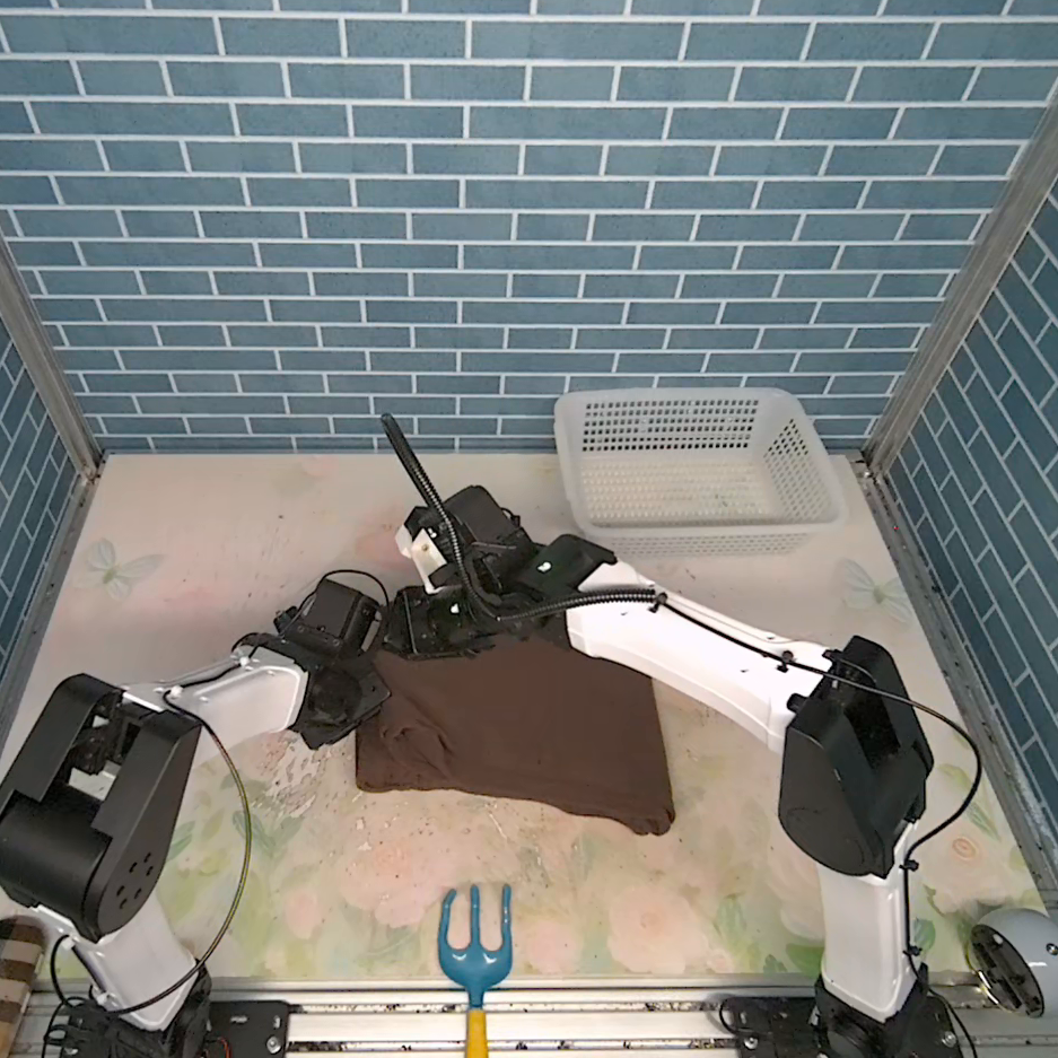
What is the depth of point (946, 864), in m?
0.872
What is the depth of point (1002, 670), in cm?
101.4
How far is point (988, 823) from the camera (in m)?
0.896
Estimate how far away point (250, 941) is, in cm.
81.3
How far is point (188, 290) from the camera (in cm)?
105.6
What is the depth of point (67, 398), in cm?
116.4
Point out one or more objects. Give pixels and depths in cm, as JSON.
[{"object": "teal garden fork yellow handle", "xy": [477, 967], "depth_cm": 79.8}]
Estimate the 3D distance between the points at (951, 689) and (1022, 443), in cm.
30.5
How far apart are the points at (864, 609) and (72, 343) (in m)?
1.107
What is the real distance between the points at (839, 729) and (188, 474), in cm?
98.0
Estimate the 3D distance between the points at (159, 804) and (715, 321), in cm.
91.3
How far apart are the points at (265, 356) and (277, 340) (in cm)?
3.4
